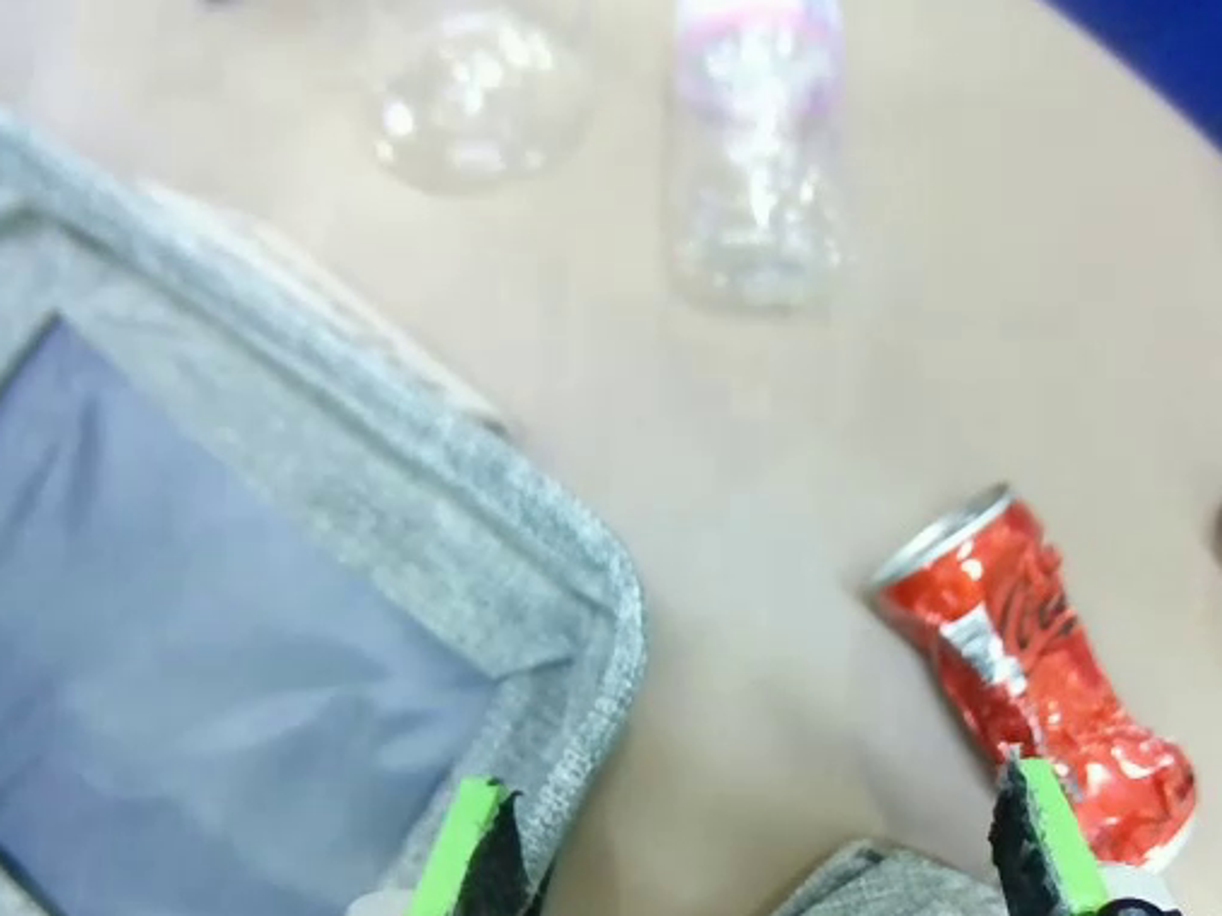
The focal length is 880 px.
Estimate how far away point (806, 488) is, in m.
0.28
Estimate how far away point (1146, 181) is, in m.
0.31
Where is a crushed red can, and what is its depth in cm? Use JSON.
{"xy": [974, 594], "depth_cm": 22.8}
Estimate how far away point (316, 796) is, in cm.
23.8
